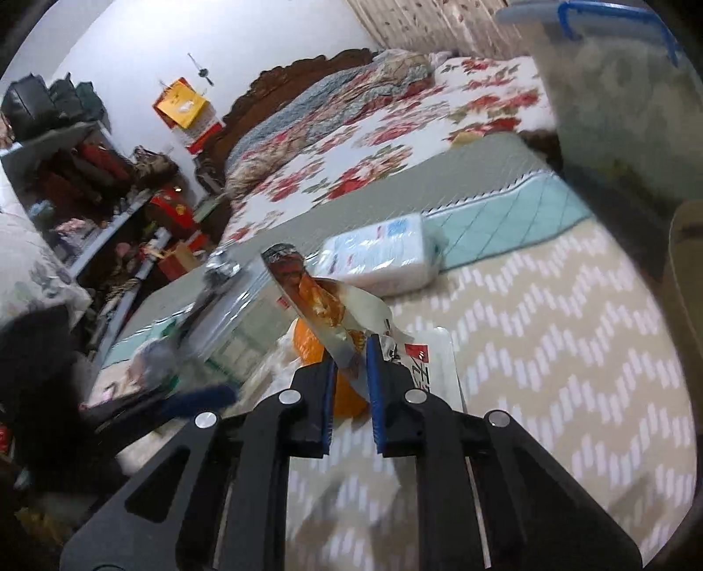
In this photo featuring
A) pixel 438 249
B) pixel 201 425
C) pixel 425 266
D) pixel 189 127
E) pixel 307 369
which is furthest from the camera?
pixel 189 127

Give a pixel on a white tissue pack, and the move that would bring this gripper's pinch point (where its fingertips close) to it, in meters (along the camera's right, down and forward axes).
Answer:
(382, 255), offset (0.021, -0.056, 0.068)

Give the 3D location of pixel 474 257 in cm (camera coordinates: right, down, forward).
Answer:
(9.6, -1.9, 19.6)

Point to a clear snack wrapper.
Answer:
(308, 294)

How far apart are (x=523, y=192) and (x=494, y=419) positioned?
0.228m

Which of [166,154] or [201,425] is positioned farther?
[166,154]

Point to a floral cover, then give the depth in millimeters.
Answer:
(374,145), 737 millimeters

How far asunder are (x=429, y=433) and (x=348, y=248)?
0.570 feet

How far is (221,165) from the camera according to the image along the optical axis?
1939mm

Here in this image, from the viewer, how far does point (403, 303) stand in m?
0.199

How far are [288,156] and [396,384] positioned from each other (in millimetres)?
1363

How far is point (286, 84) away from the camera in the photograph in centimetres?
168.5

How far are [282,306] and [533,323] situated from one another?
0.184 m

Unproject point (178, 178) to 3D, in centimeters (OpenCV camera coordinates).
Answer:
(-149.8, -89.0, 185.9)

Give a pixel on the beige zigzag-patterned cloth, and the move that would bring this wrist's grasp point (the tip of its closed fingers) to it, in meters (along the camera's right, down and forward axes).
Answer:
(549,352), offset (0.110, 0.003, -0.011)

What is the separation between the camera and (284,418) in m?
0.070

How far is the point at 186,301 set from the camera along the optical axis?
0.449 meters

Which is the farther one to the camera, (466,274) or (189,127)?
(189,127)

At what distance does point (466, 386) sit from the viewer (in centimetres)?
13.4

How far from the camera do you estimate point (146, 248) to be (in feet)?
4.703

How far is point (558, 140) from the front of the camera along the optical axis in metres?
0.349
